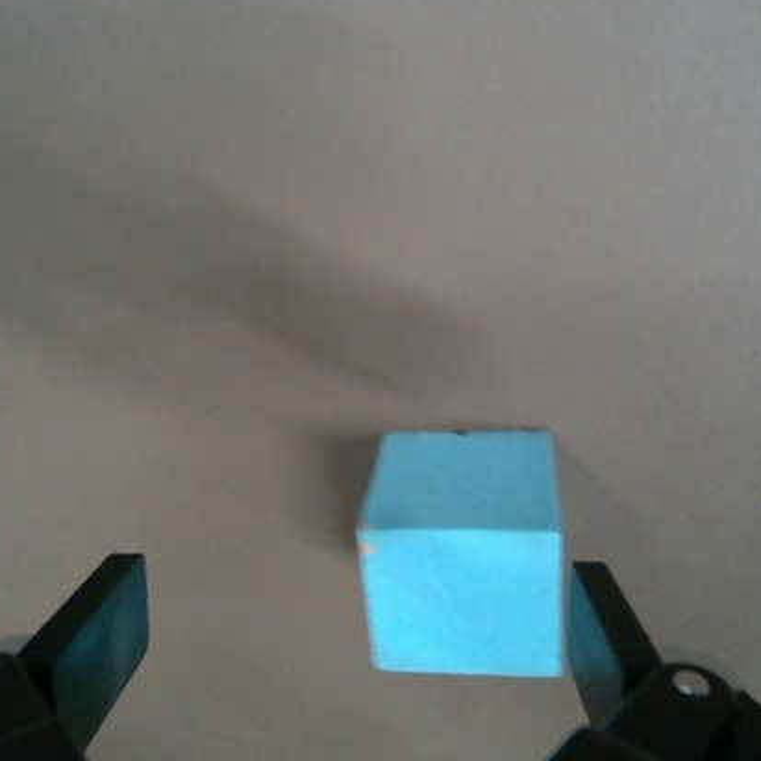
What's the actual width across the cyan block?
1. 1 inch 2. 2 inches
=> 2. 2 inches
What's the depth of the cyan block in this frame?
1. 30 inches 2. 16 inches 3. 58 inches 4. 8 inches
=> 4. 8 inches
